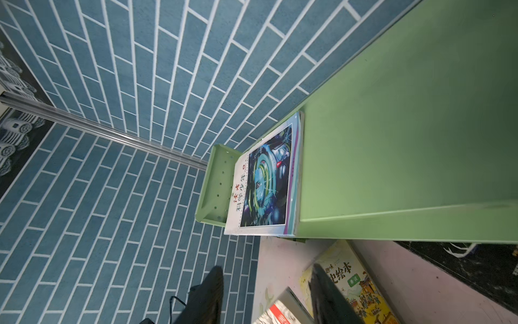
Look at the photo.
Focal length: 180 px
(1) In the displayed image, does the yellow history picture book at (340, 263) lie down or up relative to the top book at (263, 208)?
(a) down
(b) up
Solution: (a) down
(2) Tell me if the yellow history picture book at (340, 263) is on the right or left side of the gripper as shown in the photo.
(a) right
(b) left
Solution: (a) right
